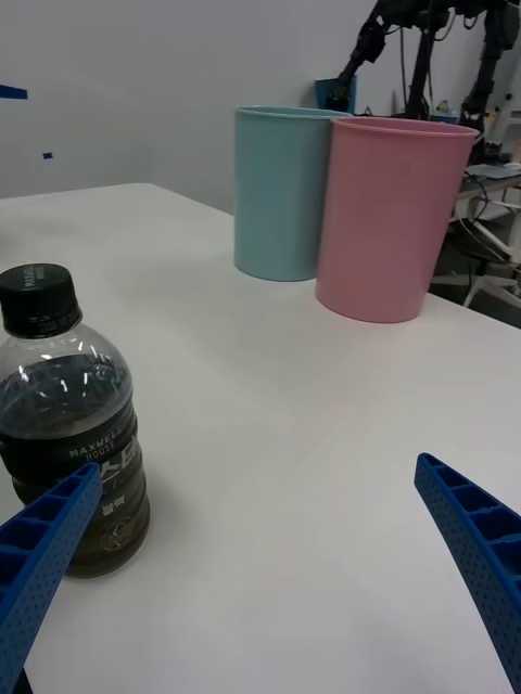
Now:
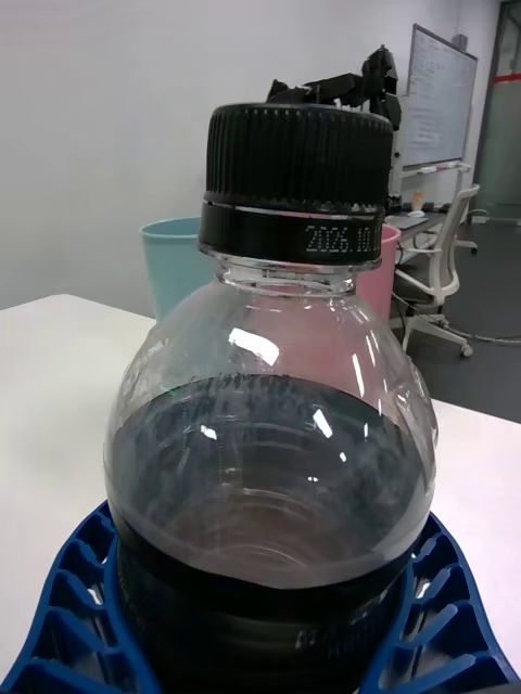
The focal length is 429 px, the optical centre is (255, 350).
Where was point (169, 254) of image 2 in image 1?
[259, 131]
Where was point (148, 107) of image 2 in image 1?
[250, 7]
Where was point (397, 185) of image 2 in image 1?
[501, 132]
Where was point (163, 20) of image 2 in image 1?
out of view
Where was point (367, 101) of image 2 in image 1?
[484, 12]
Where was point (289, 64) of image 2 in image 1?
out of view
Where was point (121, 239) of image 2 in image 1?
[203, 145]
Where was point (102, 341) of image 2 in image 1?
[180, 223]
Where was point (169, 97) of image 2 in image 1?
out of view
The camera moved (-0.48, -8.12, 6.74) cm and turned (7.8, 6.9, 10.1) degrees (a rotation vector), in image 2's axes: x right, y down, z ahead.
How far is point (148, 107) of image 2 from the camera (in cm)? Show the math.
Same point in image 1: (250, 7)
Lens distortion: too large to triangulate
Depth ~ 172.0 cm
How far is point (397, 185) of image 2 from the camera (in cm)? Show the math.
Same point in image 1: (501, 132)
Lens distortion: small
Without the rotation = (501, 132) rotated by (-7.8, -6.9, -10.1) degrees = (393, 180)
Shift in y = 180 - 185 = -5 px, too small to triangulate
Depth ~ 314.7 cm
